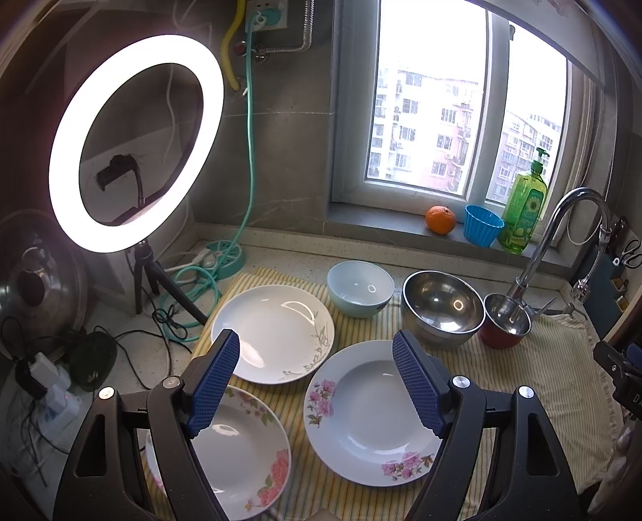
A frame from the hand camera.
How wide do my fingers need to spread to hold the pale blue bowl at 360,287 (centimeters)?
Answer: 10.7
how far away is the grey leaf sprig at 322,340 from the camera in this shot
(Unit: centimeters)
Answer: 34.6
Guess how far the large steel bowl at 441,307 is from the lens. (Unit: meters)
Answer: 0.377
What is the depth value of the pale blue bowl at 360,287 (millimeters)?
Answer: 419
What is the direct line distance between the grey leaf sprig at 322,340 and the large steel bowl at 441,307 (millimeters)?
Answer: 210
